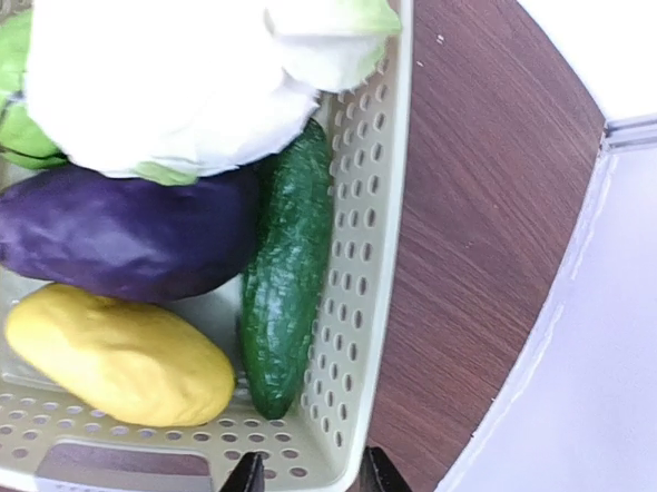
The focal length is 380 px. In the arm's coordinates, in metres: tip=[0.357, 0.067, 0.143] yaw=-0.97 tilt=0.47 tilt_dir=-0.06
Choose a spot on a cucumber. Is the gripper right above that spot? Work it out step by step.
Cucumber: pixel (284, 277)
Where the gripper would land: (254, 363)
Gap right in the image: about 0.015 m
Gap up in the image: about 0.044 m
Image right, in the arm's axes = (cos(yaw), sin(yaw)) = (cos(-0.97), sin(-0.97)) = (0.565, -0.825)
Image up, in the arm's axes = (-sin(yaw), cos(yaw)) = (0.825, 0.565)
Move = gap right * image right + gap up * image up = 0.015 * (0.565, -0.825) + 0.044 * (0.825, 0.565) = (0.045, 0.012) m
New position = tip + move = (0.357, 0.067) + (0.045, 0.012) = (0.402, 0.079) m
Length of the move = sqrt(0.045^2 + 0.012^2) = 0.047 m
Lined up (within 0.02 m)? 0.047 >= 0.02, so no
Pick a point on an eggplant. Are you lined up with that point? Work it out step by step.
Eggplant: pixel (138, 239)
Where the gripper would land: (254, 363)
Gap right in the image: about -0.048 m
Gap up in the image: about 0.063 m
Image right, in the arm's axes = (cos(yaw), sin(yaw)) = (cos(-0.97), sin(-0.97)) = (0.565, -0.825)
Image up, in the arm's axes = (-sin(yaw), cos(yaw)) = (0.825, 0.565)
Move = gap right * image right + gap up * image up = -0.048 * (0.565, -0.825) + 0.063 * (0.825, 0.565) = (0.025, 0.075) m
New position = tip + move = (0.357, 0.067) + (0.025, 0.075) = (0.382, 0.142) m
Length of the move = sqrt(0.025^2 + 0.075^2) = 0.079 m
Lined up (within 0.02 m)? 0.079 >= 0.02, so no
